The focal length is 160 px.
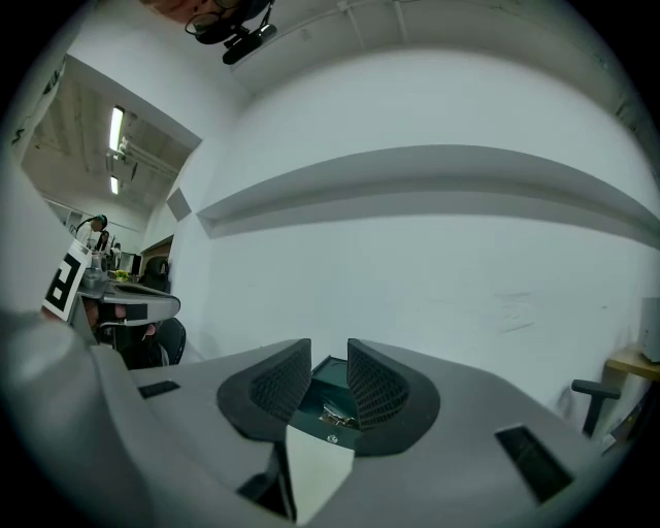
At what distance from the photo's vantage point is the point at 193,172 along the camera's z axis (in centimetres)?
87.1

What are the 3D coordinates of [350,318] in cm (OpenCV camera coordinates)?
(7.7, 19.2, 50.7)

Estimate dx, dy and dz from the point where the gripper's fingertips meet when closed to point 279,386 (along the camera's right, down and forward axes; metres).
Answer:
(-0.019, 0.016, -0.036)

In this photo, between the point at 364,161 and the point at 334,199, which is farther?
the point at 334,199

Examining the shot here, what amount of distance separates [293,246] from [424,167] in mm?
598

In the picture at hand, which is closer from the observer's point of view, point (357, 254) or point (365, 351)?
point (365, 351)

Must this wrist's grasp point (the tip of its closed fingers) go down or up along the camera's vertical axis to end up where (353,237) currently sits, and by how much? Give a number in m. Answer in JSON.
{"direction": "up", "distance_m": 0.143}

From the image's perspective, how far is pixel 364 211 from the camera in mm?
562

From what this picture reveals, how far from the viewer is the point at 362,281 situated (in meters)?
0.515

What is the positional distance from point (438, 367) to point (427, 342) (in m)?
0.462

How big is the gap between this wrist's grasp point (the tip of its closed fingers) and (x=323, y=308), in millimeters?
462

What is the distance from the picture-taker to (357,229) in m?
0.560

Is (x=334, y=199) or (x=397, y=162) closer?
(x=397, y=162)

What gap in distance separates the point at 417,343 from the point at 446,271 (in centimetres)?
24.0

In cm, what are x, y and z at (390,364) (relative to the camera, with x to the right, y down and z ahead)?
(3.2, 5.2, 6.7)

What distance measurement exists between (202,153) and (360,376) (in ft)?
5.409

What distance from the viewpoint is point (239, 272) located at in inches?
31.18

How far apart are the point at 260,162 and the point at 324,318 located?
78.9 centimetres

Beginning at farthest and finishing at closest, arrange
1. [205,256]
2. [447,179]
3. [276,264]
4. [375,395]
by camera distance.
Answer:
[205,256], [276,264], [447,179], [375,395]

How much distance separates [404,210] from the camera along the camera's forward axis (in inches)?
19.68

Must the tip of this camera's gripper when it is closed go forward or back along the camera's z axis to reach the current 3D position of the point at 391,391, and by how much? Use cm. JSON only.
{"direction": "back", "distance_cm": 4.7}

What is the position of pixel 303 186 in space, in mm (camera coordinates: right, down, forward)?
(-104, -335, 638)

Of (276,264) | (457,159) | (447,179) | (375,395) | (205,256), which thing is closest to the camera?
(375,395)

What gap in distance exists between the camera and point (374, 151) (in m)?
0.419

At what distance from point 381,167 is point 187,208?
1338mm

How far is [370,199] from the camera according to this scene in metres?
0.561

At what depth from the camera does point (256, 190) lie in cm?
68.0
